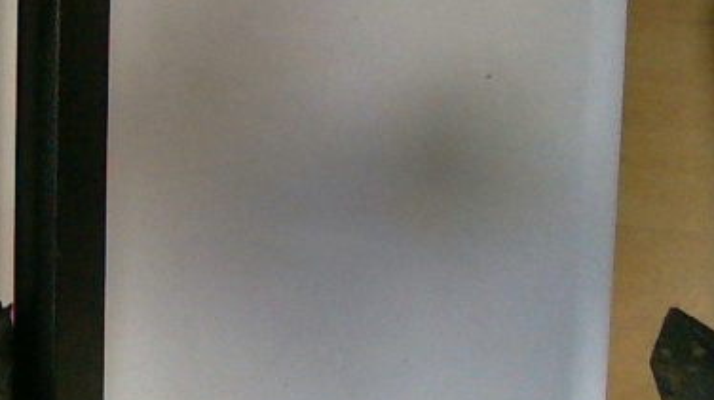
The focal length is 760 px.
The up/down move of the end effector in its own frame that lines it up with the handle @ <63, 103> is 3.0 cm up.
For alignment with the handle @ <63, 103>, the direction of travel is left.
